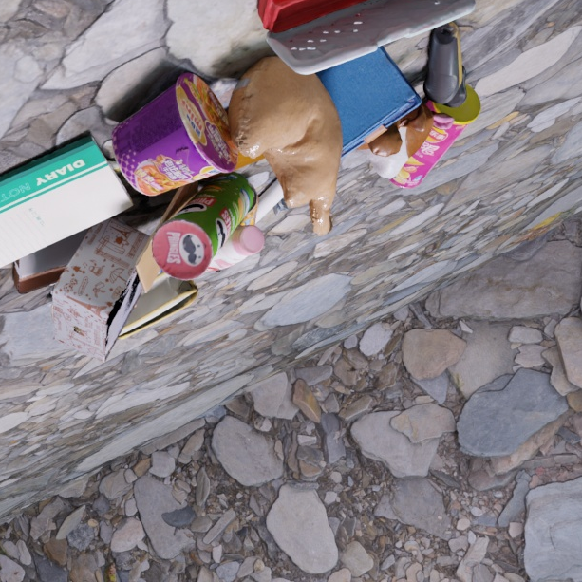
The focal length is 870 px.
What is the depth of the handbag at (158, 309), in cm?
152.8
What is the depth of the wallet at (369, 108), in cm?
101.4
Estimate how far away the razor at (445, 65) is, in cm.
111.4
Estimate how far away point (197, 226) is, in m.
1.035
